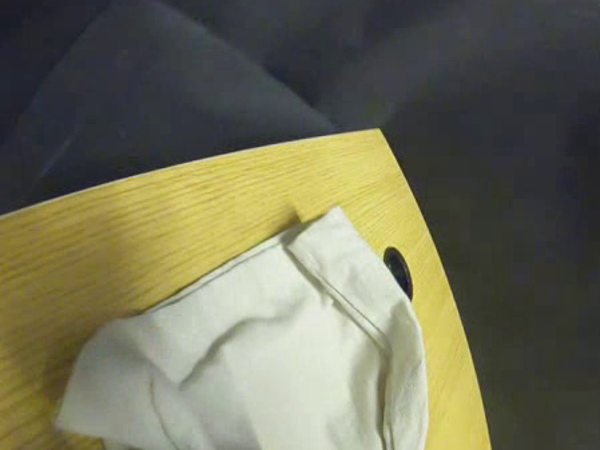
camera depth of point x=251, y=103 (cm) ... 51.4
est. distance point x=516, y=96 to point x=488, y=249 (cm) ... 19.7
depth to point x=291, y=345 (cm) ... 20.2
Euclidean point x=246, y=283–point x=291, y=345 (cm) ... 4.1
point x=488, y=249 observed depth (cm) ... 46.4
